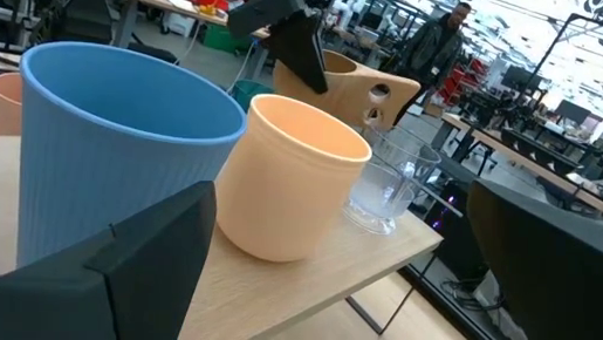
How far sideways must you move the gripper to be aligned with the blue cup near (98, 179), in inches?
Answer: left 2.9 inches
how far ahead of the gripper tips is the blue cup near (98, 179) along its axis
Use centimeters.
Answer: about 0.7 centimeters
